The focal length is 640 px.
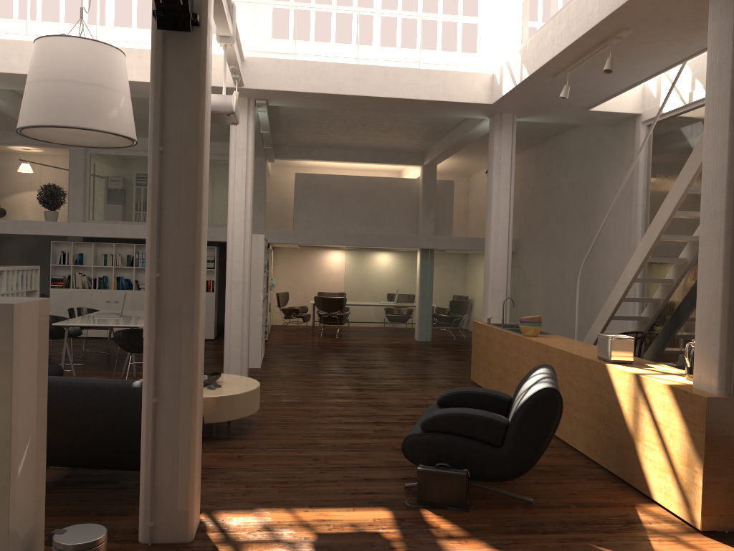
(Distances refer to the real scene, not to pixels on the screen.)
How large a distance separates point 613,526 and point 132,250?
47.5 ft

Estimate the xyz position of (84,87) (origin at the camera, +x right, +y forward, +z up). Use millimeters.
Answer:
(-3286, 7406, 2184)

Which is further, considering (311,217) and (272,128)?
(311,217)

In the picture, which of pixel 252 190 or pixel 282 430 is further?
pixel 252 190

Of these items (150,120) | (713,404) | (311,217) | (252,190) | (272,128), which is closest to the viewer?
(150,120)

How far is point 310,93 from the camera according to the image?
10.6 meters

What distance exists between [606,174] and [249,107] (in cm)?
699

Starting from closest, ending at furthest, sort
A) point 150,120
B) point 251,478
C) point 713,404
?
point 150,120, point 713,404, point 251,478

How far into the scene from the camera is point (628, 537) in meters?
5.28

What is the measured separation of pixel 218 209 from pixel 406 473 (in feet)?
40.4

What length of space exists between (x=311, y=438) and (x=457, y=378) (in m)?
5.16

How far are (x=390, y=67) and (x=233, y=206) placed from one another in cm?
358

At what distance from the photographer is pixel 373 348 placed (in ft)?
53.8

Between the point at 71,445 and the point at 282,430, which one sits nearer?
the point at 71,445

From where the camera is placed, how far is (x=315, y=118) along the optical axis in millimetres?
13919

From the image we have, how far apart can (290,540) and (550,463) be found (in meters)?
3.47

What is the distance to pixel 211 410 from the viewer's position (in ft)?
24.6

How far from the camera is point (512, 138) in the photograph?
11.7m

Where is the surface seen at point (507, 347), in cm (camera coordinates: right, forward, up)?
(225, 1022, -116)

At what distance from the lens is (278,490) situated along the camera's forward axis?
240 inches

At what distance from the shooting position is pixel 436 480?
229 inches

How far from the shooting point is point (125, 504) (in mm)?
5623

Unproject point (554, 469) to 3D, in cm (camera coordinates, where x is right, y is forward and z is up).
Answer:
(206, 699, -213)
